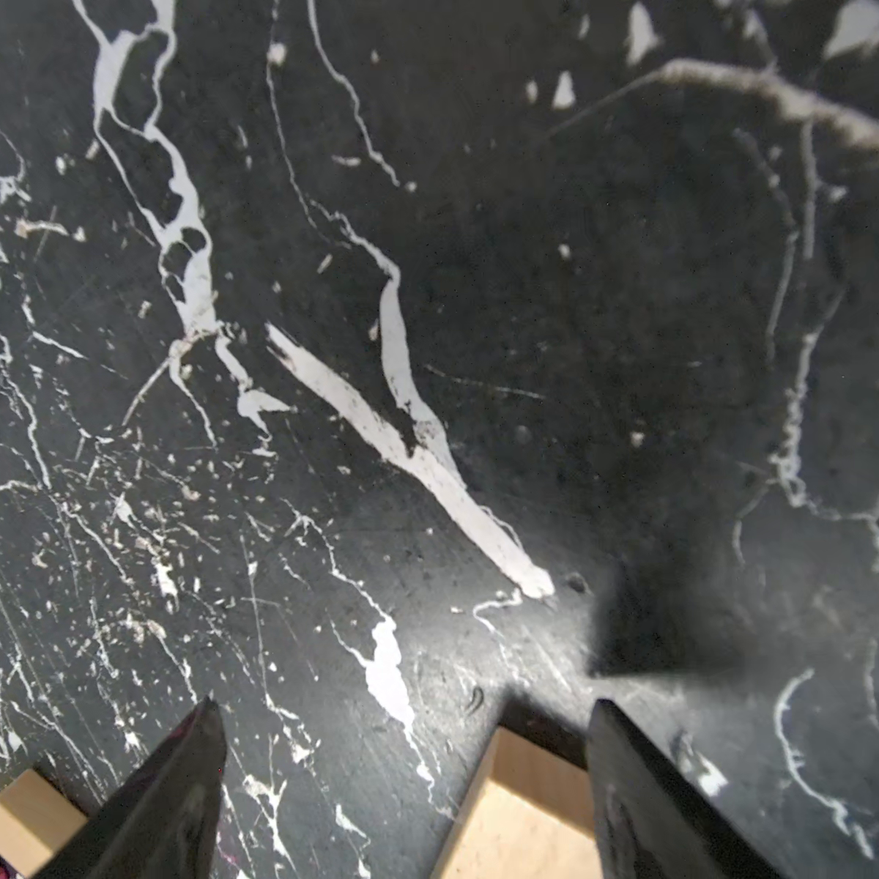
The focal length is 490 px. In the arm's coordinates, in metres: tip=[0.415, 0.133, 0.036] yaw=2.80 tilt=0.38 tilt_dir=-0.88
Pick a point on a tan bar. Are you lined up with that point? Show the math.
Tan bar: pixel (533, 808)
Spot straight below the gripper: (443, 650)
Offset right in the picture ~ 0.023 m
Offset up in the picture ~ -0.020 m
Picture right, in the arm's axes = (cos(yaw), sin(yaw)) = (cos(2.80), sin(2.80)) = (-0.942, 0.335)
Picture up, in the arm's axes = (-sin(yaw), cos(yaw)) = (-0.335, -0.942)
Move = offset right * picture right + offset up * picture up = 0.023 * (-0.942, 0.335) + (-0.020) * (-0.335, -0.942) = (-0.015, 0.027) m
Target = tip + move = (0.415, 0.133) + (-0.015, 0.027) = (0.400, 0.160) m
Length of the move = sqrt((-0.015)**2 + 0.027**2) = 0.031 m
Lined up (within 0.02 m)? 0.031 >= 0.02, so no
